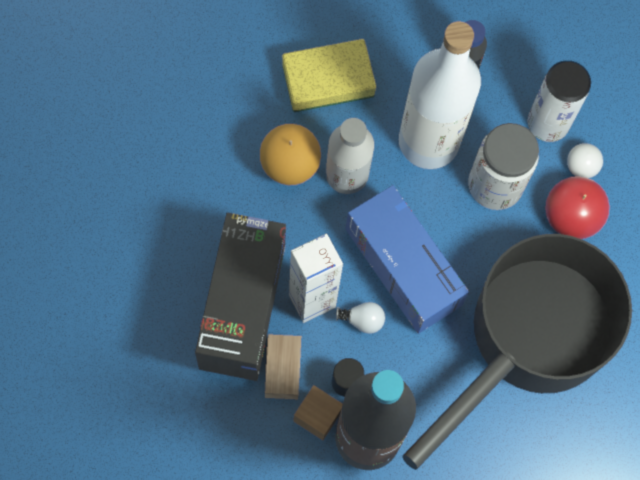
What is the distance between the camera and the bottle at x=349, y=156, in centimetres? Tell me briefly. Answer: Roughly 165 cm.
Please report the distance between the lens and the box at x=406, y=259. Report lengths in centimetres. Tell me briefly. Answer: Estimated at 167 cm.
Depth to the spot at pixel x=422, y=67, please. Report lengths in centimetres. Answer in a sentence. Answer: The spot at pixel x=422, y=67 sits about 159 cm away.
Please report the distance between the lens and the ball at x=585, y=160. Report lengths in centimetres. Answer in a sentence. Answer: It's 174 cm away.
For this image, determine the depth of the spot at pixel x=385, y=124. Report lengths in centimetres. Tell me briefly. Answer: Looks like 179 cm.
